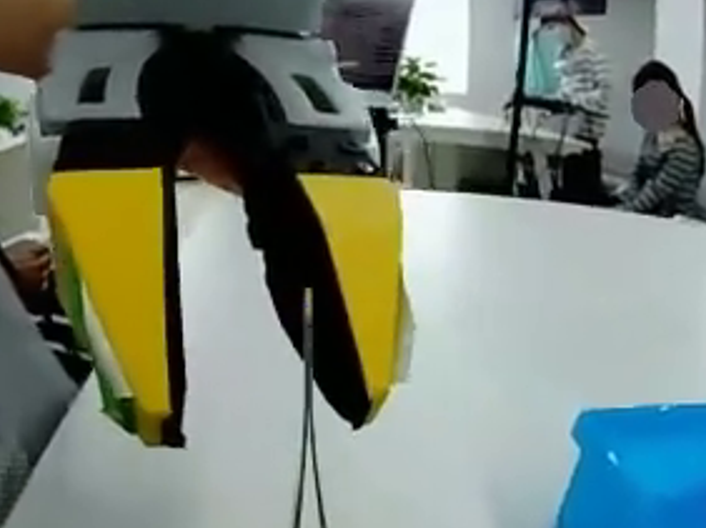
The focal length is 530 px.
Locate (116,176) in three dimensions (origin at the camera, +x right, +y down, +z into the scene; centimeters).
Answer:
(-4.4, -1.8, 9.2)

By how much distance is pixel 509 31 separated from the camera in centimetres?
420.7

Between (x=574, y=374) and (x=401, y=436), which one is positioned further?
(x=574, y=374)

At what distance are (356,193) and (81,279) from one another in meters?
0.06

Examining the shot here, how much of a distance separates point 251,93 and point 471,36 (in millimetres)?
4696

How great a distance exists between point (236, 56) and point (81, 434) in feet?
0.66

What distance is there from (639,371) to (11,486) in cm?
39.3

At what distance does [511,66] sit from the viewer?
14.061 ft

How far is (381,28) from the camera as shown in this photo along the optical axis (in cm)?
87.9

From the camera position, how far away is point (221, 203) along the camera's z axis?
695 millimetres

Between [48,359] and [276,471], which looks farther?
[48,359]

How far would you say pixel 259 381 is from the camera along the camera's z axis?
28.9 centimetres

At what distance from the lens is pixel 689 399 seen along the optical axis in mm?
289

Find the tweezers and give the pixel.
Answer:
[309, 494]

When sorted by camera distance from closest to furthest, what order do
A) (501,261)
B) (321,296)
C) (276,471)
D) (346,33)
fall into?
1. (321,296)
2. (276,471)
3. (501,261)
4. (346,33)

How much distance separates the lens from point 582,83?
194.9 cm

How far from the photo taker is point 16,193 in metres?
2.81

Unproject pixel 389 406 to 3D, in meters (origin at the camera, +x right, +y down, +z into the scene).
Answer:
(0.020, 0.075, 0.271)
